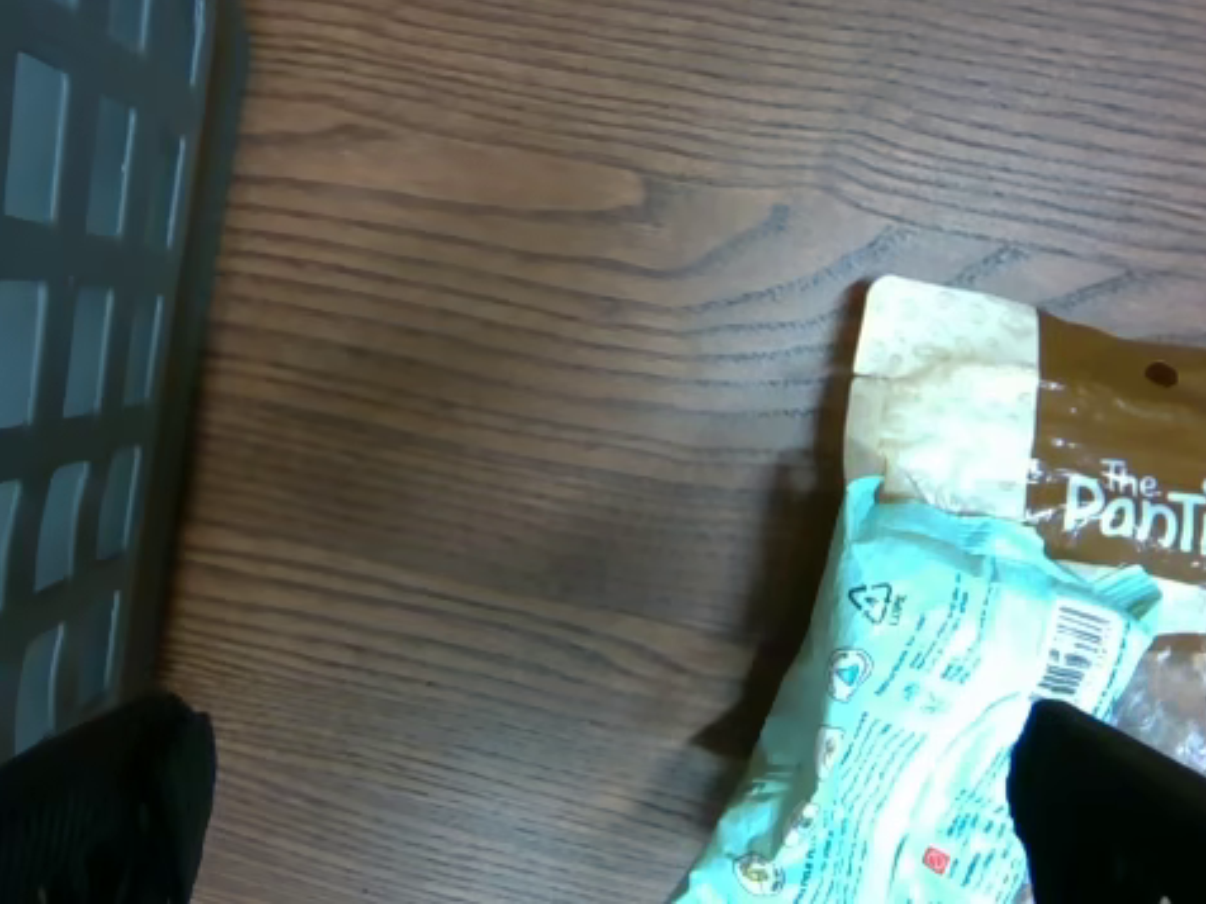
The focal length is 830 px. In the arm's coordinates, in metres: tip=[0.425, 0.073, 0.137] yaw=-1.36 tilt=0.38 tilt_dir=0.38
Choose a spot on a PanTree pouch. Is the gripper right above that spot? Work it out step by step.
PanTree pouch: at (1189, 462)
Where the gripper would land: (623, 526)
Gap right in the picture ≈ 0.136 m
Gap up in the picture ≈ 0.023 m
Picture right, in the arm's axes = (cos(yaw), sin(yaw)) = (cos(-1.36), sin(-1.36)) = (0.209, -0.978)
Picture up, in the arm's axes = (-sin(yaw), cos(yaw)) = (0.978, 0.209)
Move = gap right · picture right + gap up · picture up = 0.136 · (0.209, -0.978) + 0.023 · (0.978, 0.209) = (0.051, -0.128) m
Goal = tip + move = (0.425, 0.073) + (0.051, -0.128) = (0.476, -0.055) m
Length of the move = √(0.051² + (-0.128)²) = 0.138 m
Lined up (within 0.02 m)? 0.138 ≥ 0.02, so no
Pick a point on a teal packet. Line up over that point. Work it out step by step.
Teal packet: at (958, 629)
Where the gripper would land: (623, 526)
Gap right in the picture ≈ 0.075 m
Gap up in the picture ≈ -0.012 m
Picture right, in the arm's axes = (cos(yaw), sin(yaw)) = (cos(-1.36), sin(-1.36)) = (0.209, -0.978)
Picture up, in the arm's axes = (-sin(yaw), cos(yaw)) = (0.978, 0.209)
Move = gap right · picture right + gap up · picture up = 0.075 · (0.209, -0.978) + (-0.012) · (0.978, 0.209) = (0.004, -0.076) m
Goal = tip + move = (0.425, 0.073) + (0.004, -0.076) = (0.429, -0.003) m
Length of the move = √(0.004² + (-0.076)²) = 0.076 m
Lined up to begin with (within 0.02 m)? 0.076 ≥ 0.02, so no
